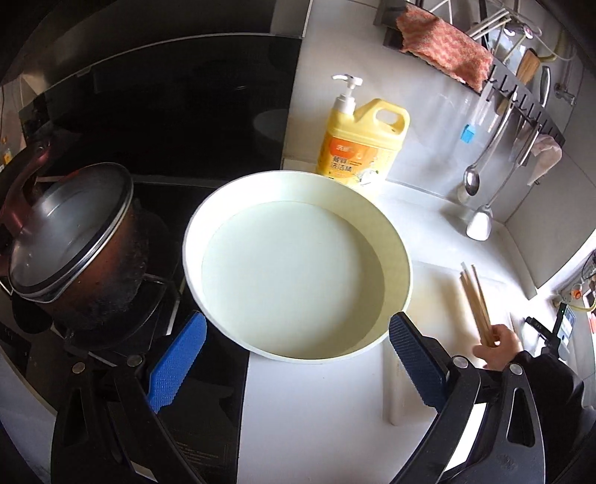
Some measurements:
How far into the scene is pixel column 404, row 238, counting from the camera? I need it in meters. 0.422 m
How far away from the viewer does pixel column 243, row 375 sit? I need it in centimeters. 23.0 cm
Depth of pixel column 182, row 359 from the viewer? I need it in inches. 3.0 in
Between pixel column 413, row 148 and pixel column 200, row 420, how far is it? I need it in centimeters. 59.4 cm
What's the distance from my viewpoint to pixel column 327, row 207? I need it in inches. 15.2 in
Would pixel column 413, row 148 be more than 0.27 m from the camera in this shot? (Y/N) Y
